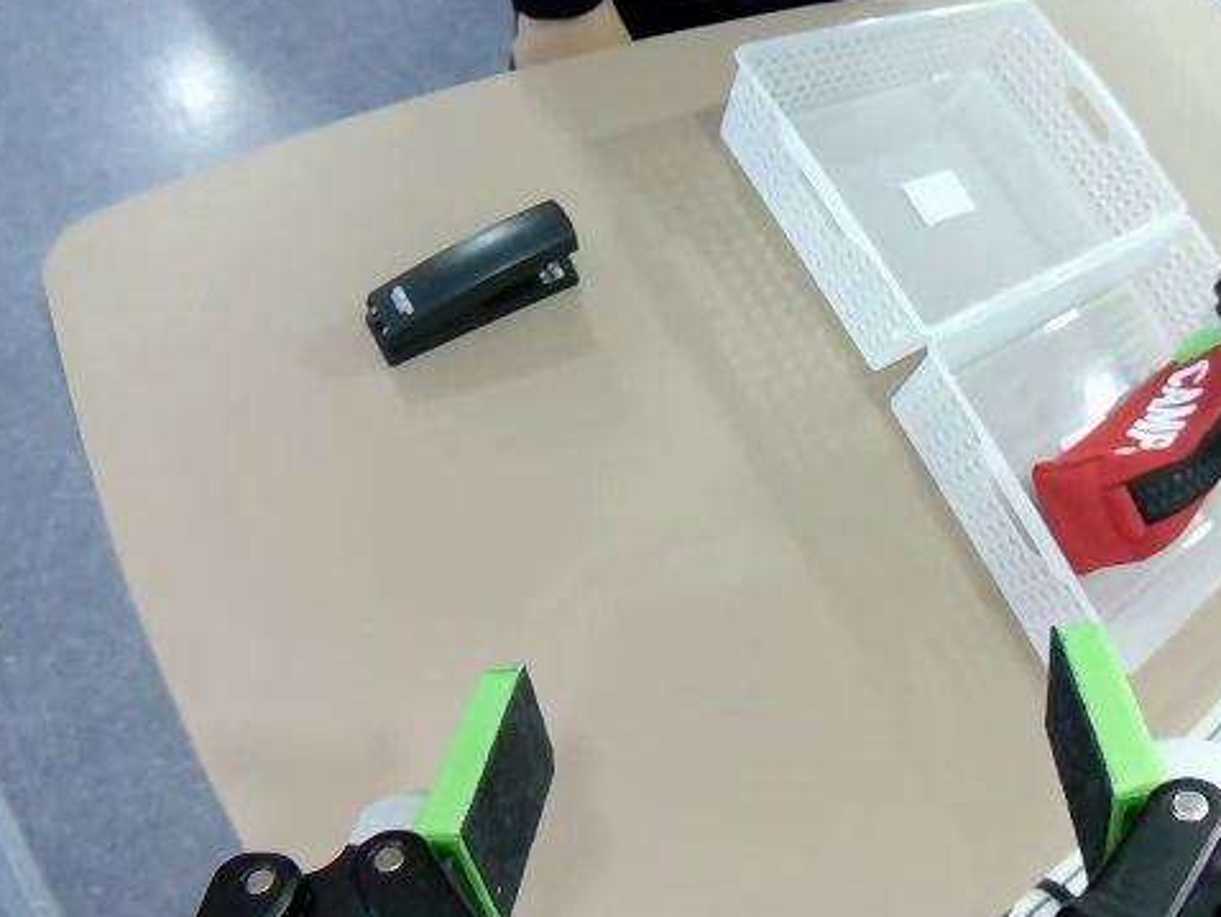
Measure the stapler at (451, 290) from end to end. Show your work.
Real size: about 11.9 cm
Opposite edges: (369, 328), (576, 235)
Size in pixels = sqrt((576 - 369)^2 + (328 - 235)^2) = 227 px
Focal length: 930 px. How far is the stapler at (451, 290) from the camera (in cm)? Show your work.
Distance = focal length * real size / size in pixels = 930 * 11.9 / 227 = 48.8 cm
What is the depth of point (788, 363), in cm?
54.8
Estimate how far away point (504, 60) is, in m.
1.721
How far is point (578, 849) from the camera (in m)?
0.411
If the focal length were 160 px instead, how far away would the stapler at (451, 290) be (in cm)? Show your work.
Distance = focal length * real size / size in pixels = 160 * 11.9 / 227 = 8.4 cm
